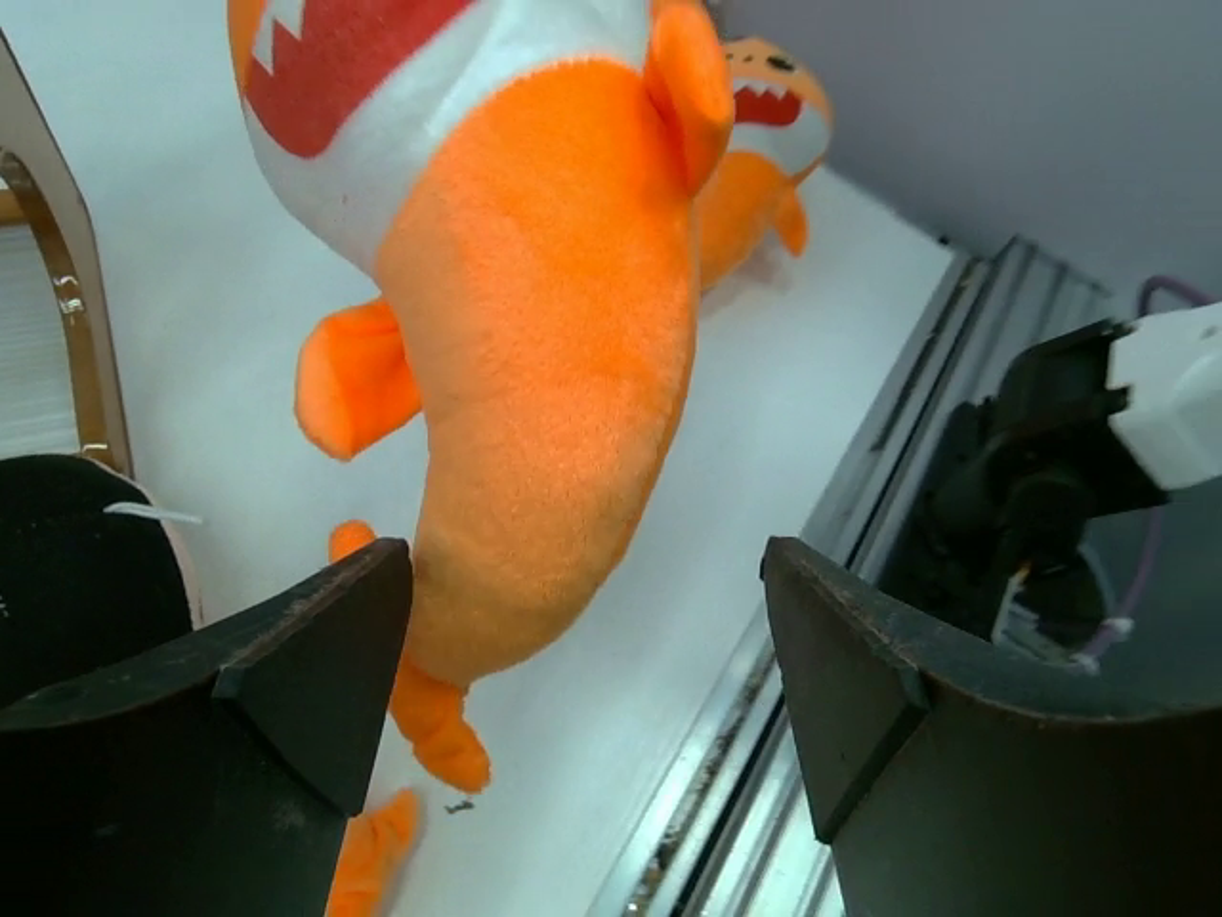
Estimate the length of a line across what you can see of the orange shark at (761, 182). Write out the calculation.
Actual size: about 13.8 cm
Endpoints: (749, 254), (784, 52)
Apparent size = sqrt((784 - 749)^2 + (254 - 52)^2) = 205 px
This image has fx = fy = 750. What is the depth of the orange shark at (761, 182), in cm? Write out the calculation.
Distance = focal length * actual size / apparent size = 750 * 13.8 / 205 = 50.5 cm
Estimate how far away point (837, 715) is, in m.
0.104
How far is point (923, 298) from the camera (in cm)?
55.6
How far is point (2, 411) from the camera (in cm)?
35.6
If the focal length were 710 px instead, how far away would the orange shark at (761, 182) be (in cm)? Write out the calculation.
Distance = focal length * actual size / apparent size = 710 * 13.8 / 205 = 47.8 cm
